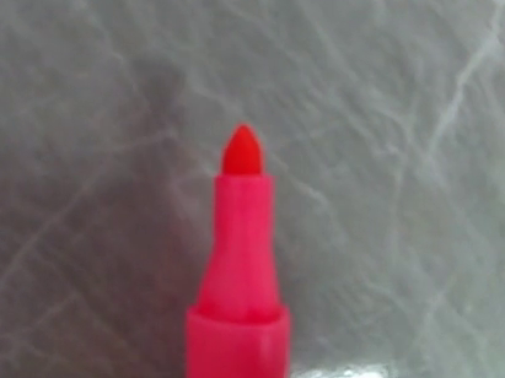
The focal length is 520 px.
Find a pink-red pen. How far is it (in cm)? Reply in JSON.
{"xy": [240, 334], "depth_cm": 6.7}
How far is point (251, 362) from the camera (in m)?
0.07
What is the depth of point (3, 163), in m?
0.08
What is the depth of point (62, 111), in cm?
8.6
